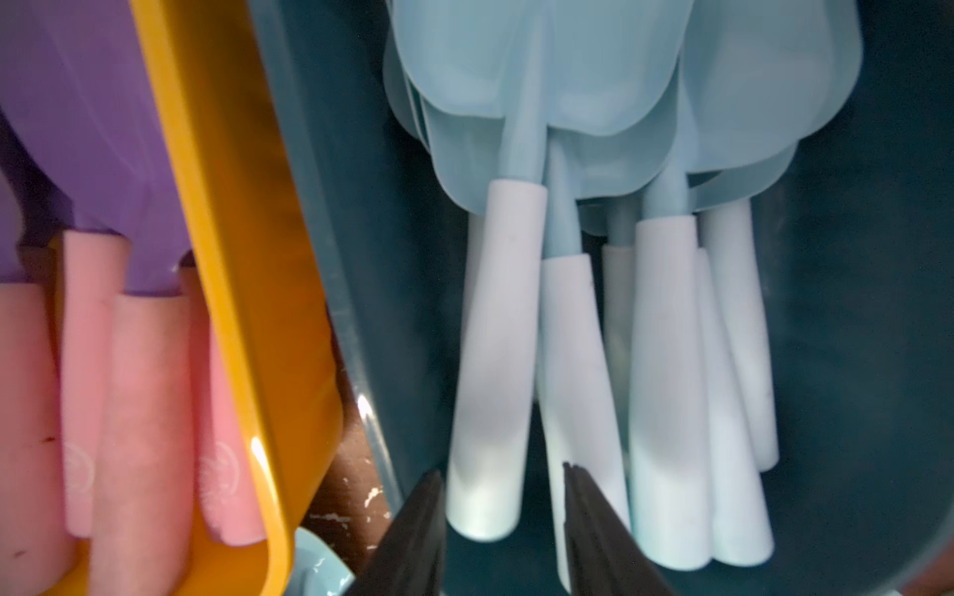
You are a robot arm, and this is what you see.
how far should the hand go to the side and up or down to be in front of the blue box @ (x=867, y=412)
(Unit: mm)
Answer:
136 millimeters to the right, 1 millimeter up.
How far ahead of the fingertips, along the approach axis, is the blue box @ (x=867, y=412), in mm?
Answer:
About 28 millimeters.
